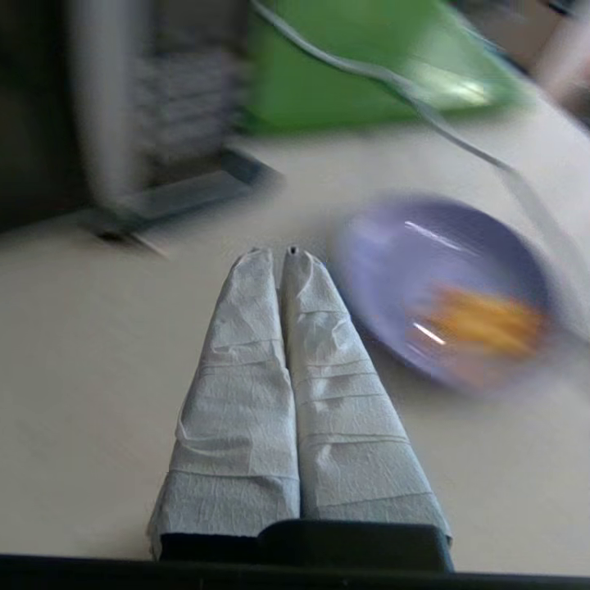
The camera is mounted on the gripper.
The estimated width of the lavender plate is 7.6 in.
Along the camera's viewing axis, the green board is 27.3 in out.
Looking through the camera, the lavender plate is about 19.6 in away.
